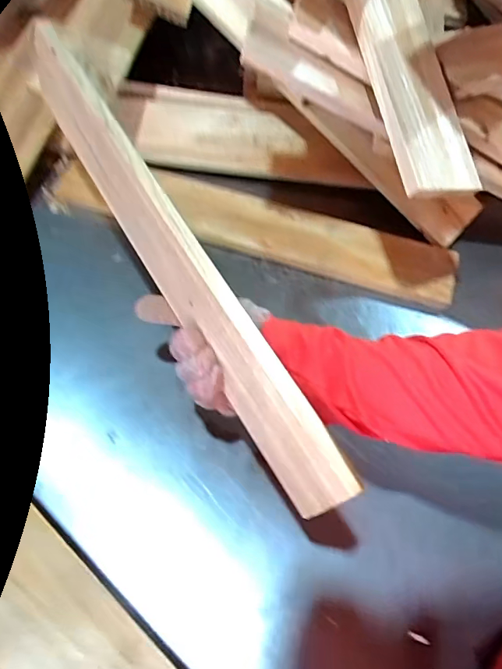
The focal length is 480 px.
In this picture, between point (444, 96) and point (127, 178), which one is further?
point (444, 96)

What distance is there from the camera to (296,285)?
551mm

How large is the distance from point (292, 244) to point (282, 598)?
1.189 feet

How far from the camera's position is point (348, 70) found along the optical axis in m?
0.451

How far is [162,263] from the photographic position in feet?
1.312

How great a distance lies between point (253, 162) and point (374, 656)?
535 mm

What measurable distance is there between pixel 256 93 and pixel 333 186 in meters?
0.169

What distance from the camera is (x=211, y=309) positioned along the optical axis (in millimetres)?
353

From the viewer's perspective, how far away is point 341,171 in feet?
2.000

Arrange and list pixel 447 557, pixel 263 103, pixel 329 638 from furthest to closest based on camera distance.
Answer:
pixel 263 103
pixel 447 557
pixel 329 638

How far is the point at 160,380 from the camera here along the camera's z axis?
0.479 meters

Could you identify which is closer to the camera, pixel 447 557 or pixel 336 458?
pixel 336 458

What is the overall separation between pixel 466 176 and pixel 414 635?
390mm

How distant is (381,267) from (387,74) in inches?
7.80

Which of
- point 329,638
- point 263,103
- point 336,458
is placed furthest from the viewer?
point 263,103

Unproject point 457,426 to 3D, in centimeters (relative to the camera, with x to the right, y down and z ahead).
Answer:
(13.8, 6.2, 32.2)

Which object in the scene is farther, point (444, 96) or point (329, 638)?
point (444, 96)

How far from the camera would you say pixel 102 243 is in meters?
0.567

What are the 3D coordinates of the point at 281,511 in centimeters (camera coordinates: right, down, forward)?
(2.7, 15.6, 42.3)

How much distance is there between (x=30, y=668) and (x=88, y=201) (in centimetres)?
46.9

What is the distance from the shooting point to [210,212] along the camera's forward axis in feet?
1.897

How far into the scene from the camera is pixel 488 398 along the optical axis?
30.9 cm

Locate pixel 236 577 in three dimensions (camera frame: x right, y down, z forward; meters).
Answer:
(-0.012, 0.202, 0.400)
